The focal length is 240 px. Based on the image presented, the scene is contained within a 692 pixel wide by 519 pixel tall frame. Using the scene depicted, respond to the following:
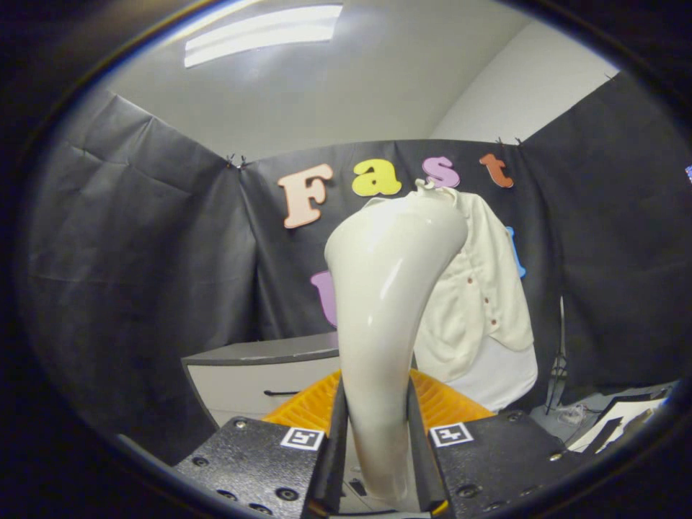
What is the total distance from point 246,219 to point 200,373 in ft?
2.543

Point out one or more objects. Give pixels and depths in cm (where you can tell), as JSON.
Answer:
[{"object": "cream button-front shirt", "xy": [482, 303], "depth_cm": 52.6}, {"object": "glossy cream-white plastic garment steamer", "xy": [384, 303], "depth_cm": 10.4}, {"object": "white ceiling", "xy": [374, 86]}, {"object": "long bright light panel", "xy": [266, 37]}, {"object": "black cloth wall", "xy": [143, 245]}]

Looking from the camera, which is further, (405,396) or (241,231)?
(241,231)

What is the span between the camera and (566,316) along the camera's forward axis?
2.556 ft

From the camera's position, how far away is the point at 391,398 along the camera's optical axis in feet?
0.315

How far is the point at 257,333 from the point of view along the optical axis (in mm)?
850

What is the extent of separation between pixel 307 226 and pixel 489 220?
2.324 feet

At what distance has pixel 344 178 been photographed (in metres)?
1.049

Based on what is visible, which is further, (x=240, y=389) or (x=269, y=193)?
(x=269, y=193)

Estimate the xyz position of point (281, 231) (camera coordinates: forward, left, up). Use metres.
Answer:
(0.987, 0.280, 0.137)

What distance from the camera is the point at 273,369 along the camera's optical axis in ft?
1.318

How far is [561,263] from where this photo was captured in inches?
33.12

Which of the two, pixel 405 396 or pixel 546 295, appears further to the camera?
pixel 546 295

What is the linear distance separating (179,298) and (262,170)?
2.610 ft

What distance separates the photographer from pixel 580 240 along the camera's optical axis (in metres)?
0.722

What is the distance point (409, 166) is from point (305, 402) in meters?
1.185

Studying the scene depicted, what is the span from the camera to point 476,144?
110.2cm

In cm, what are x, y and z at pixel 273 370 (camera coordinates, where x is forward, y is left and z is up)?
(40.1, 15.0, -24.6)
